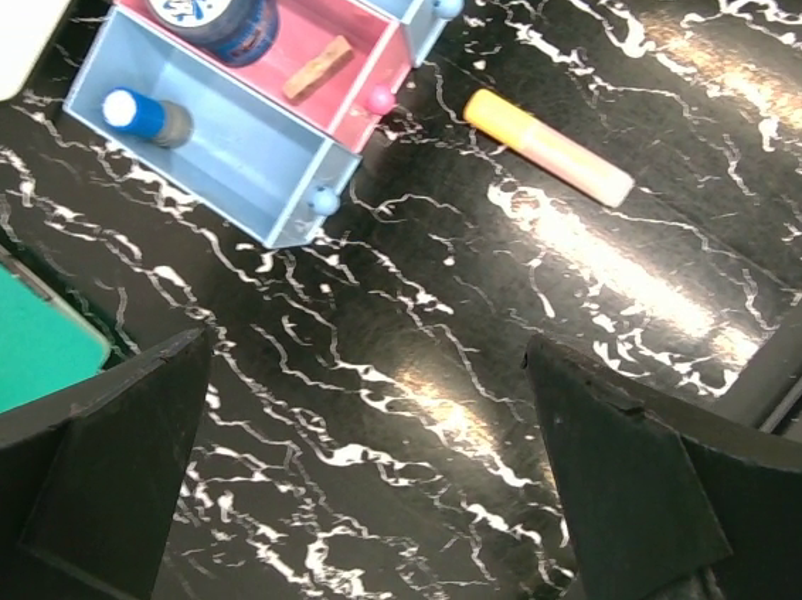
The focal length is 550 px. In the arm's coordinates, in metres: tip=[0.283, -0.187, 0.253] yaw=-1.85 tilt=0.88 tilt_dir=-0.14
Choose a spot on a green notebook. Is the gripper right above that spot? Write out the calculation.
Green notebook: pixel (10, 338)
Spot straight below the gripper: (428, 298)
Offset right in the image ~ -0.324 m
Offset up in the image ~ -0.038 m
Image right, in the arm's axes = (cos(yaw), sin(yaw)) = (cos(-1.85), sin(-1.85)) = (-0.276, -0.961)
Image up, in the arm's axes = (-sin(yaw), cos(yaw)) = (0.961, -0.276)
Move = offset right * image right + offset up * image up = -0.324 * (-0.276, -0.961) + (-0.038) * (0.961, -0.276) = (0.053, 0.322) m
New position = tip + move = (0.283, -0.187) + (0.053, 0.322) = (0.336, 0.135) m
Length of the move = sqrt(0.053**2 + 0.322**2) = 0.326 m
Lined up (within 0.02 m)? 0.326 >= 0.02, so no
